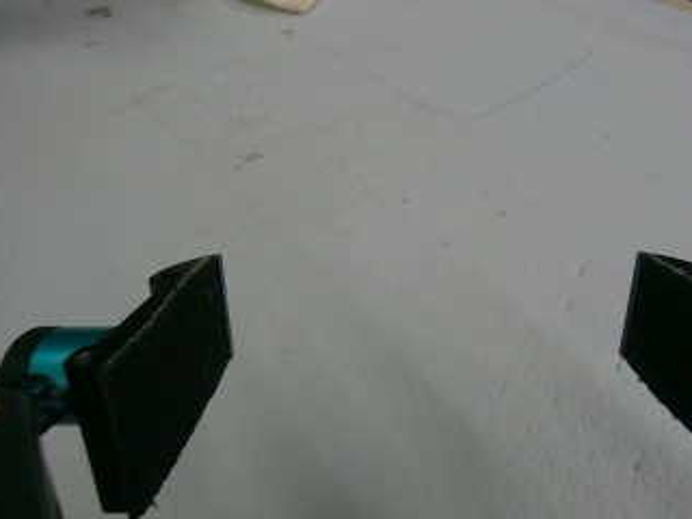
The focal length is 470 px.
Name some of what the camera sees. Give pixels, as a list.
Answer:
- cloth (284, 5)

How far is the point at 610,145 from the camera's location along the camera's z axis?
0.768 feet

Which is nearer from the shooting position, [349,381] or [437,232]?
[349,381]

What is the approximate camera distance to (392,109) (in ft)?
0.871

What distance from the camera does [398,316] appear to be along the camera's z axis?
174mm

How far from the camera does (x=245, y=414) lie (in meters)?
0.153

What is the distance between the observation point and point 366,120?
0.259 meters

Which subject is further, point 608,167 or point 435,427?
point 608,167

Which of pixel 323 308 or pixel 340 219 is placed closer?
pixel 323 308

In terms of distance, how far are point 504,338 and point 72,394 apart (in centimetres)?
13.8

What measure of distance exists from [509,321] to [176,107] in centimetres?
22.0

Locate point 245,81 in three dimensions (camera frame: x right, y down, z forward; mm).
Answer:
(-61, -110, 293)

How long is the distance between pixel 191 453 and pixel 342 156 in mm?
151

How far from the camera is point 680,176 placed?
217mm

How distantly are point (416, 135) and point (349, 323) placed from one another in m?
0.122

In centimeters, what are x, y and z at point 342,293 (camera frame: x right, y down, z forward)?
(-0.1, 1.3, 18.3)

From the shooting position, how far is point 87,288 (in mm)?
192

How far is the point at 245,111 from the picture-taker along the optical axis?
10.63 inches
